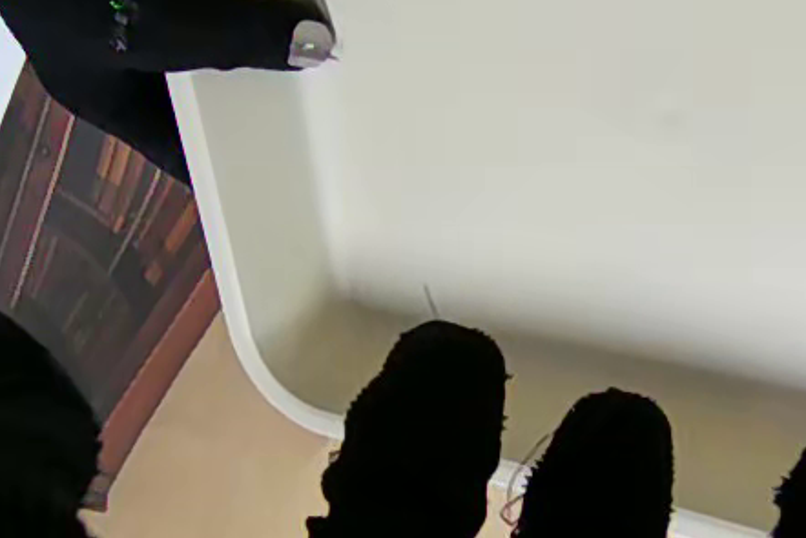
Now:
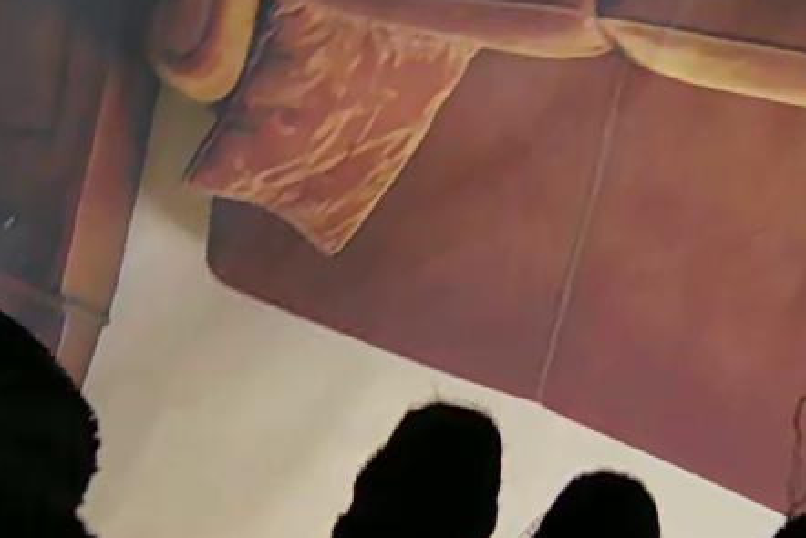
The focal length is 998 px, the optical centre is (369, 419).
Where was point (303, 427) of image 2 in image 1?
hidden
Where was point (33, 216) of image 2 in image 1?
out of view
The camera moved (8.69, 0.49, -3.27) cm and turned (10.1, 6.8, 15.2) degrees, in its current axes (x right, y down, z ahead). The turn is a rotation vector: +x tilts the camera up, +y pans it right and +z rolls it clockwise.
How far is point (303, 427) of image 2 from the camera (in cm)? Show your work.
Same point in image 1: hidden, so can't triangulate
Estimated depth ≈ 89.5 cm
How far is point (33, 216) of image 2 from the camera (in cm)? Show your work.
Same point in image 1: out of view, so can't triangulate
Estimated depth ≈ 97.7 cm
